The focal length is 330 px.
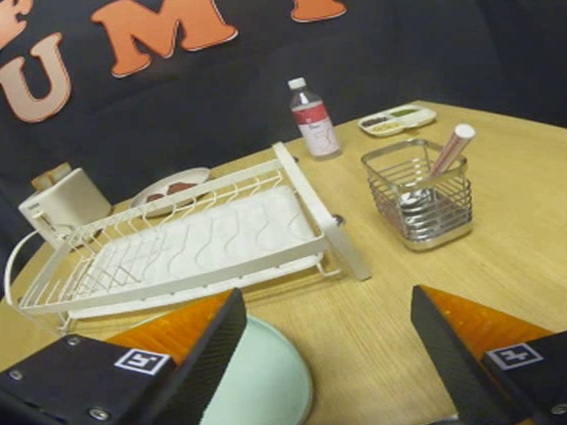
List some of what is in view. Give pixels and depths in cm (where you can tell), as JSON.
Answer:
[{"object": "spoon", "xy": [443, 159]}, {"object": "white dish rack", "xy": [187, 244], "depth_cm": 45.4}, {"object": "pale green plate", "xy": [258, 395]}, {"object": "wire basket", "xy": [421, 195]}, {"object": "desk", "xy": [549, 199], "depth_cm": 25.5}]

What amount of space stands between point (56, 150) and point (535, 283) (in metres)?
1.09

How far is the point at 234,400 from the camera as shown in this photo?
0.670 feet

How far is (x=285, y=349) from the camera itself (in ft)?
0.75

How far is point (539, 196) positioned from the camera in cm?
26.7

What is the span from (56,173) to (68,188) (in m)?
0.07

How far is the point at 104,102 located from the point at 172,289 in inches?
28.37

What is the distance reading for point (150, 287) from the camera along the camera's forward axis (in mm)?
294

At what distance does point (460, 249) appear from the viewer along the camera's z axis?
266 millimetres

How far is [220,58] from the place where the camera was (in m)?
0.73

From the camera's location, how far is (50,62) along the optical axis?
661 millimetres

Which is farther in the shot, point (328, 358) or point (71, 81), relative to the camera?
point (71, 81)

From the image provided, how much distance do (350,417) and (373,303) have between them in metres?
0.11

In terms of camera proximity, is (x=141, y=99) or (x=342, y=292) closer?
(x=342, y=292)

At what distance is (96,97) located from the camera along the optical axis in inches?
29.01

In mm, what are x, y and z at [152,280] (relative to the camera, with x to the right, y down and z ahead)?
(-168, 102, 390)

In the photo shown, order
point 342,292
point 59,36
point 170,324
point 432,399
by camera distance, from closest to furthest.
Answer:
1. point 170,324
2. point 432,399
3. point 342,292
4. point 59,36

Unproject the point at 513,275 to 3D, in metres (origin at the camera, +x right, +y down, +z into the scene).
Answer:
(0.179, 0.063, 0.211)
